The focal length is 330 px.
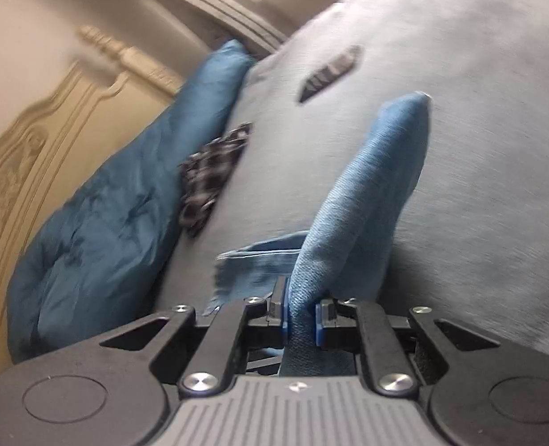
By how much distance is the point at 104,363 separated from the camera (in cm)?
6.3

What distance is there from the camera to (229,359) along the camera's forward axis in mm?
70

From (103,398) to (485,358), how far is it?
0.269ft

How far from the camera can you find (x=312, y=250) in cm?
13.7

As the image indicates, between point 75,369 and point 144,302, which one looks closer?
point 75,369

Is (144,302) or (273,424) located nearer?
(273,424)

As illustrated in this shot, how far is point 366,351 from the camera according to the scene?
0.071m

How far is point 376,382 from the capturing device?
2.32 inches

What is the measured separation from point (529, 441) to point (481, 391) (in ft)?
0.055

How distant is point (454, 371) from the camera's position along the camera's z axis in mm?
57

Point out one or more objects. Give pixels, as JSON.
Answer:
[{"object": "jeans", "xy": [372, 182]}, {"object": "bed", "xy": [514, 111]}]

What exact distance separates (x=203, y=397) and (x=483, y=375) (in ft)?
0.190

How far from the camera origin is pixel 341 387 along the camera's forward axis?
5.9cm

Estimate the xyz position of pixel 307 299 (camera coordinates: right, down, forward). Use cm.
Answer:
(1.3, 3.0, 12.8)

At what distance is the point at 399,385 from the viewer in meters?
0.057

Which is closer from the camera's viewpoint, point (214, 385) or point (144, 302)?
point (214, 385)

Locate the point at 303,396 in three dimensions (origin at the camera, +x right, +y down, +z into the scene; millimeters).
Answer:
(5, 33, 57)

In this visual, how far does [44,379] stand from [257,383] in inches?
1.89
